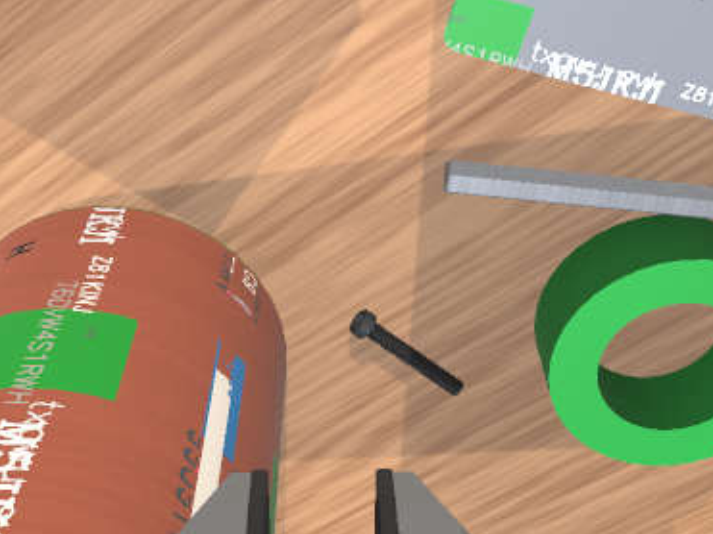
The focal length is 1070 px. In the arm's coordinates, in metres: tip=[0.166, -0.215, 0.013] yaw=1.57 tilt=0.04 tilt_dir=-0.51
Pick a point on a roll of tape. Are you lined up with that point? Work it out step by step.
Roll of tape: pixel (694, 392)
Going straight down, the gripper lands at: (328, 204)
Offset right in the image ≈ 0.080 m
Offset up in the image ≈ -0.041 m
Image right, in the arm's axes = (cos(yaw), sin(yaw)) = (cos(1.57), sin(1.57)) = (0.001, 1.000)
Image up, in the arm's axes = (-sin(yaw), cos(yaw)) = (-1.000, 0.001)
Move = offset right × image right + offset up × image up = 0.080 × (0.001, 1.000) + (-0.041) × (-1.000, 0.001) = (0.041, 0.080) m
Goal = tip + move = (0.166, -0.215) + (0.041, 0.080) = (0.207, -0.135) m
Distance to move = √(0.041² + 0.080²) = 0.090 m
Lined up (within 0.02 m)? 0.090 ≥ 0.02, so no
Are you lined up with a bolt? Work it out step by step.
Bolt: pixel (402, 352)
Going straight down, the gripper lands at: (328, 204)
Offset right in the image ≈ 0.016 m
Offset up in the image ≈ -0.034 m
Image right, in the arm's axes = (cos(yaw), sin(yaw)) = (cos(1.57), sin(1.57)) = (0.001, 1.000)
Image up, in the arm's axes = (-sin(yaw), cos(yaw)) = (-1.000, 0.001)
Move = offset right × image right + offset up × image up = 0.016 × (0.001, 1.000) + (-0.034) × (-1.000, 0.001) = (0.034, 0.016) m
Goal = tip + move = (0.166, -0.215) + (0.034, 0.016) = (0.200, -0.199) m
Distance to move = √(0.034² + 0.016²) = 0.038 m
Lined up (within 0.02 m)? 0.038 ≥ 0.02, so no
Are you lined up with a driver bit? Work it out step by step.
Driver bit: pixel (619, 193)
Going straight down, the gripper lands at: (328, 204)
Offset right in the image ≈ 0.058 m
Offset up in the image ≈ 0.006 m
Image right, in the arm's axes = (cos(yaw), sin(yaw)) = (cos(1.57), sin(1.57)) = (0.001, 1.000)
Image up, in the arm's axes = (-sin(yaw), cos(yaw)) = (-1.000, 0.001)
Move = offset right × image right + offset up × image up = 0.058 × (0.001, 1.000) + 0.006 × (-1.000, 0.001) = (-0.006, 0.058) m
Goal = tip + move = (0.166, -0.215) + (-0.006, 0.058) = (0.160, -0.157) m
Distance to move = √((-0.006)² + 0.058²) = 0.058 m
Lined up (within 0.02 m)? 0.058 ≥ 0.02, so no
